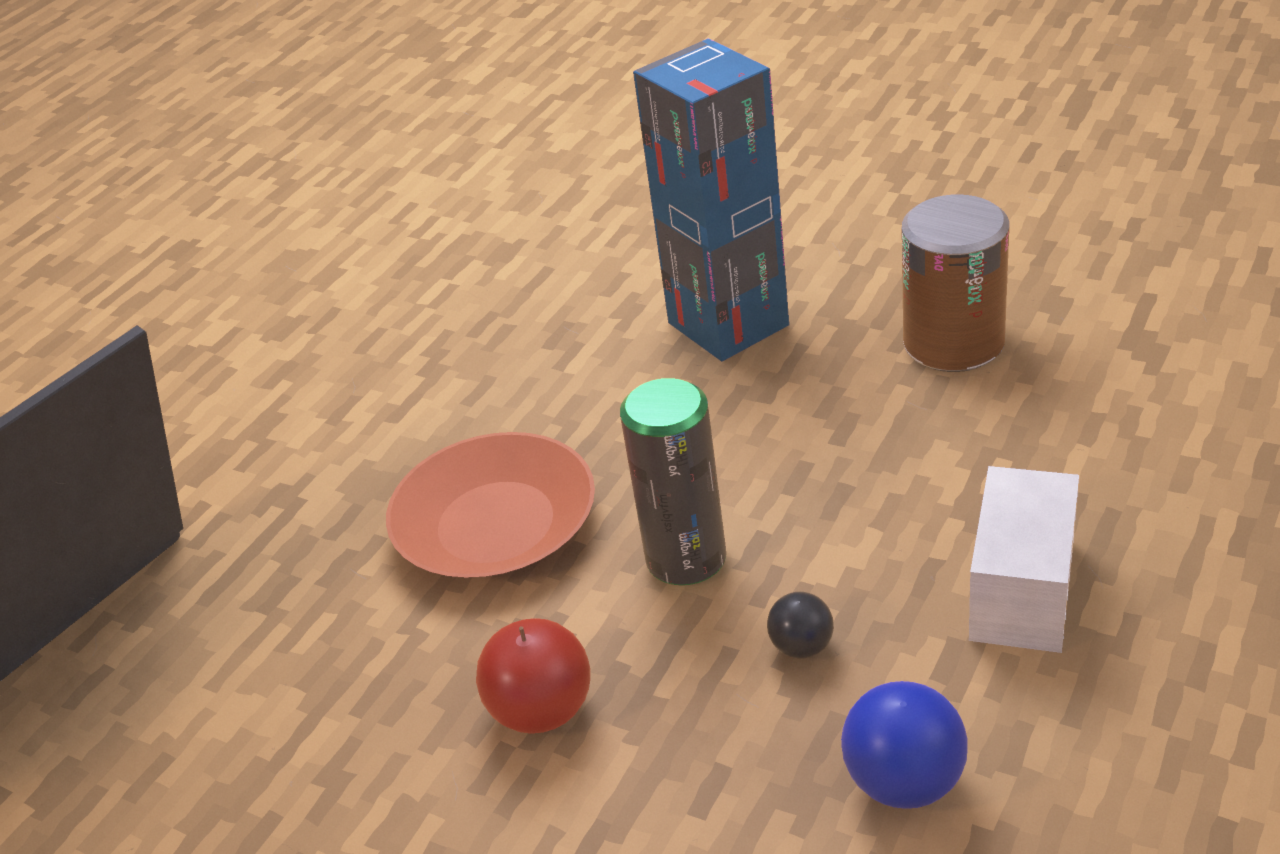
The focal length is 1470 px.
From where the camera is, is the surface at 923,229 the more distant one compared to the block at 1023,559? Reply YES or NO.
YES

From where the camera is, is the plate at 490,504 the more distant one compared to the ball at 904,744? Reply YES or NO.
YES

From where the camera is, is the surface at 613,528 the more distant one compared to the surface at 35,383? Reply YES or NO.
NO

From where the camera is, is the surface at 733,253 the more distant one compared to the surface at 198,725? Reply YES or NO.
YES

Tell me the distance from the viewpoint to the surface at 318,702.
roughly 0.908 meters

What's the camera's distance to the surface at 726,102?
roughly 0.997 meters

